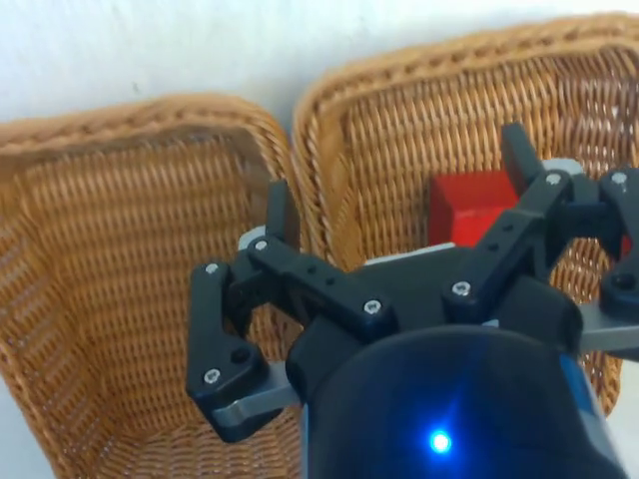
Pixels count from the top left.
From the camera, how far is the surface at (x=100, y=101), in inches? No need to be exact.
14in
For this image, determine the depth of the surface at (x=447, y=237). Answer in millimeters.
347mm
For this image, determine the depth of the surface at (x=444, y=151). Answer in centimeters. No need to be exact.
37cm
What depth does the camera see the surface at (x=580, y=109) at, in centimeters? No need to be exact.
35cm
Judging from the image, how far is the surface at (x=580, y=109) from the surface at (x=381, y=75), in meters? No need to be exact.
0.13m
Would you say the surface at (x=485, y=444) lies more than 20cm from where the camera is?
No
